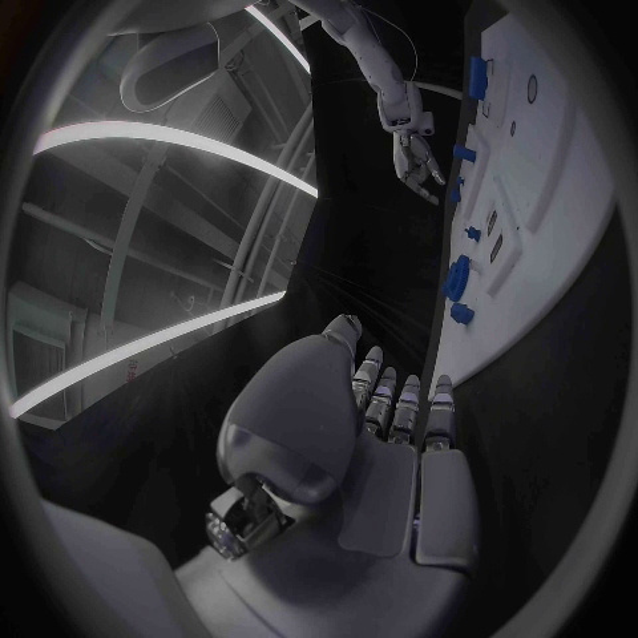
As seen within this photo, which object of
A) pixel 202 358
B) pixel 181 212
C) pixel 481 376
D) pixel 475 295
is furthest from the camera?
pixel 181 212

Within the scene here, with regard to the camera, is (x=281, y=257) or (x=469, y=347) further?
(x=281, y=257)

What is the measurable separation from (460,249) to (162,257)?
97.34 inches

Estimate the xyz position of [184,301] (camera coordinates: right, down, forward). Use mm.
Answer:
(-1832, -200, 2014)

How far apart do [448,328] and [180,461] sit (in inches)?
31.17

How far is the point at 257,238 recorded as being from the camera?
2234 mm

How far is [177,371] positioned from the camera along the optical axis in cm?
74.3

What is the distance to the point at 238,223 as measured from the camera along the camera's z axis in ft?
7.708

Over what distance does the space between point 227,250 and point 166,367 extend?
1.663 m

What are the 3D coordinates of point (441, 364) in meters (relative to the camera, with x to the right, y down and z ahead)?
(0.148, 0.045, 0.195)

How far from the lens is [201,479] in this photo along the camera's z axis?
41.9 centimetres

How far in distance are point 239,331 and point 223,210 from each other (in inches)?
71.97

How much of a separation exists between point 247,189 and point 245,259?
3.194 feet

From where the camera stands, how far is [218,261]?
2162mm

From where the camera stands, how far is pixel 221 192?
1.994 metres

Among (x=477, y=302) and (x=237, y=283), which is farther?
(x=237, y=283)

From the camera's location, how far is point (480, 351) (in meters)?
0.107

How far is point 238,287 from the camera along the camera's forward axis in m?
2.187

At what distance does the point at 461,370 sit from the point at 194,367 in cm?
102.6

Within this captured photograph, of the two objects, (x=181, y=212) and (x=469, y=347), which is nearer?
(x=469, y=347)

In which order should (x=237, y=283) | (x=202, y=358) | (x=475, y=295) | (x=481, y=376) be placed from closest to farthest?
(x=481, y=376)
(x=475, y=295)
(x=202, y=358)
(x=237, y=283)

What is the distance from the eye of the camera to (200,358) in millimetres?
848

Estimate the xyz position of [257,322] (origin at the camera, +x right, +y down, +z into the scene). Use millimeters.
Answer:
(-426, 13, 1156)
